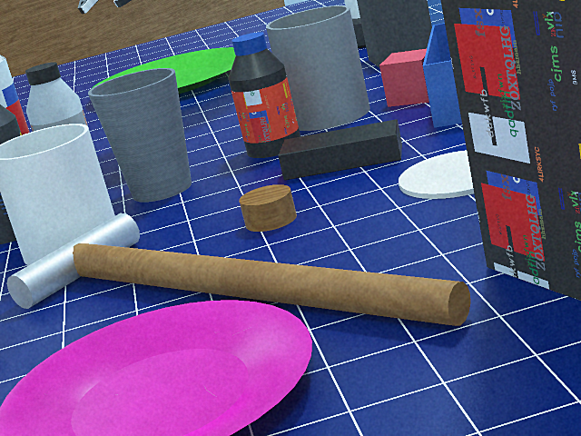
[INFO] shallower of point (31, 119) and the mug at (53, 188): The mug at (53, 188)
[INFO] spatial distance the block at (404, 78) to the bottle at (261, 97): 6.1 inches
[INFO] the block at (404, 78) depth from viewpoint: 39.9 inches
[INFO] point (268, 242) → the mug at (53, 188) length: 6.8 inches
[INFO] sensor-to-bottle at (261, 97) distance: 37.2 inches
